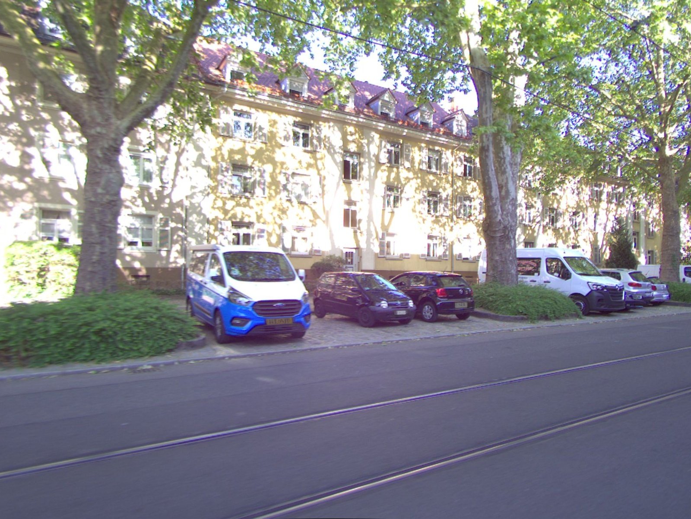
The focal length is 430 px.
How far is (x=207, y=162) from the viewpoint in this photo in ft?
70.5

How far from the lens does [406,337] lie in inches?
392

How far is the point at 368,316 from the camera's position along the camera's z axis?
450 inches

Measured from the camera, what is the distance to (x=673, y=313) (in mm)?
15596

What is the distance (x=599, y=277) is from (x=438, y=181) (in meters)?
16.3

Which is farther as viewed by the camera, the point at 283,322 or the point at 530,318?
the point at 530,318

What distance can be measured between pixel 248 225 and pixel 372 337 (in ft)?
49.3

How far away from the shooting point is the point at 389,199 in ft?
92.4

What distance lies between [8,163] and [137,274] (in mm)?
6573

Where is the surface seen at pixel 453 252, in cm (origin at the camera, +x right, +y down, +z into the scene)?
(775, -50, 3088)

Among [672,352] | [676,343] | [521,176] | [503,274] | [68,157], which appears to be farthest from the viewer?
[521,176]

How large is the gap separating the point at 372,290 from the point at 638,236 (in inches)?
1764

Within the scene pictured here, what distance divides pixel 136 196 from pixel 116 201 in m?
11.9

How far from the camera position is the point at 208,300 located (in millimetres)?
9360

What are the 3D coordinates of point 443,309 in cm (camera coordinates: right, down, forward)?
(290, 141, 1270)

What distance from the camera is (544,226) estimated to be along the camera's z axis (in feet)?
120

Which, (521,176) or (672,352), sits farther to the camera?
(521,176)

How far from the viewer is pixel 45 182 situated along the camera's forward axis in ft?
58.3

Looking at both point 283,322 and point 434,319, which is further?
point 434,319

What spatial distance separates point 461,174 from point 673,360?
25.4 meters

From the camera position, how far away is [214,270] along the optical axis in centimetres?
903

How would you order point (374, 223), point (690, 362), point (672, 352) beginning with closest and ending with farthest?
point (690, 362)
point (672, 352)
point (374, 223)

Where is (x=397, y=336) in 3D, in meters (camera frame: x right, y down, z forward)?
(1.22, 1.72, 9.93)
